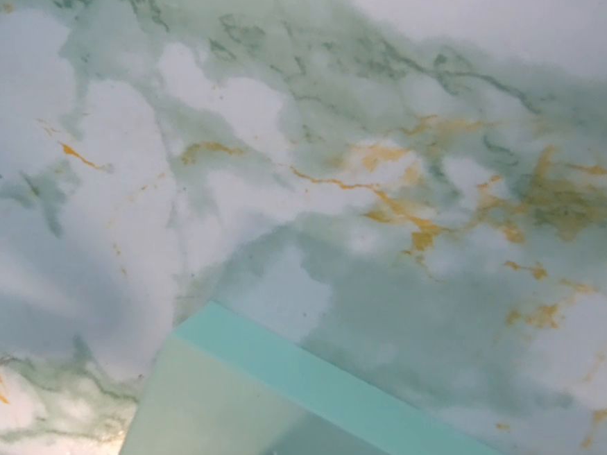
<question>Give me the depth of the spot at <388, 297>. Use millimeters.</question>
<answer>Along the camera's viewing axis, the spot at <388, 297> is 131 millimeters out.</answer>
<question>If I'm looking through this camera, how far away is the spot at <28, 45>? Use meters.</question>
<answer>Looking through the camera, the spot at <28, 45> is about 0.132 meters away.</answer>
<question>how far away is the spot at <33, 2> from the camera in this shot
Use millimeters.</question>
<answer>The depth of the spot at <33, 2> is 132 millimeters.</answer>
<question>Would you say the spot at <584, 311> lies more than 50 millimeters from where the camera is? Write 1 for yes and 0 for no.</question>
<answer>1</answer>
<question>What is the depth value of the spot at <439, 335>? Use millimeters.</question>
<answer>The camera is separated from the spot at <439, 335> by 131 millimeters.</answer>
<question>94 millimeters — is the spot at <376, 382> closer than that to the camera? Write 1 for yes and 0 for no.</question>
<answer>0</answer>
